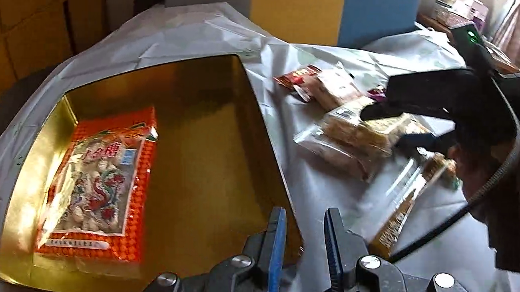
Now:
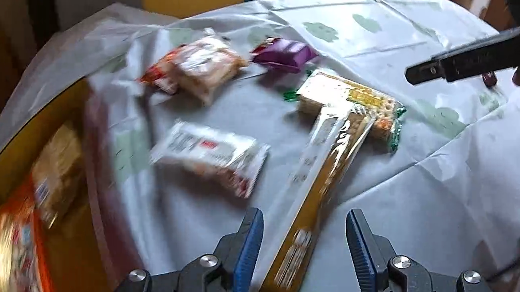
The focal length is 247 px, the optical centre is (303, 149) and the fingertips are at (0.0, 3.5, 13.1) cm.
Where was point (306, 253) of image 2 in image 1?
[402, 228]
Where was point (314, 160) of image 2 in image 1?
[410, 176]
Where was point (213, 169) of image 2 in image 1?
[347, 159]
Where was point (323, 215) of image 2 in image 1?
[412, 210]
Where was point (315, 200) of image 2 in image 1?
[409, 200]
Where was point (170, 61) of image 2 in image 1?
[313, 76]
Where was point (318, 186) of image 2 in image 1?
[411, 192]
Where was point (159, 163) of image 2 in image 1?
[299, 144]
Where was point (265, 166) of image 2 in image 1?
[379, 170]
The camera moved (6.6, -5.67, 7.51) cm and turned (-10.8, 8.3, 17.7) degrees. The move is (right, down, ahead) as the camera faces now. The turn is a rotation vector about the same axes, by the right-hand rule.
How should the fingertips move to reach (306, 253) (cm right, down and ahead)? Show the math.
Same point in image 1: (402, 228)
Lens distortion: noticeable, but triangulation still works here
Corrected for the turn = (402, 228) rotated by (10.8, -8.3, -17.7) degrees = (371, 152)
Disparity in y = 152 − 253 = -101 px
Pixels from centre = 152 − 149 = 3 px
Depth = (focal length × move down − pixels from centre × move ahead) ÷ disparity = (247 × (-5.67) − 3 × 7.51) ÷ (-101) = (-1400.49 − 22.53) ÷ (-101) = -1423.02 ÷ (-101) = 14.1 cm
Right of the camera ≈ 0.2 cm
Down from the camera ≈ 6.3 cm
Offset = (right, down, depth) − fingertips = (0.2, 6.3, 14.1) − (0.0, 3.5, 13.1) = (0.2, 2.8, 1.0) cm
Between the fingers? no
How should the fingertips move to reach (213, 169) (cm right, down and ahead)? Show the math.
Same point in image 1: (347, 159)
Lens distortion: small
Corrected for the turn = (347, 159) rotated by (10.8, -8.3, -17.7) degrees = (305, 105)
Disparity in x = 305 − 213 = 92 px
Pixels from centre = 305 − 303 = 2 px
Depth = (focal length × move right − pixels from centre × move ahead) ÷ disparity = (247 × 6.6 − 2 × 7.51) ÷ 92 = (1630.2 − 15.02) ÷ 92 = 1615.18 ÷ 92 = 17.6 cm
Right of the camera ≈ -6.7 cm
Down from the camera ≈ 1.5 cm
Offset = (right, down, depth) − fingertips = (-6.7, 1.5, 17.6) − (0.0, 3.5, 13.1) = (-6.7, -2.0, 4.5) cm
Between the fingers? no
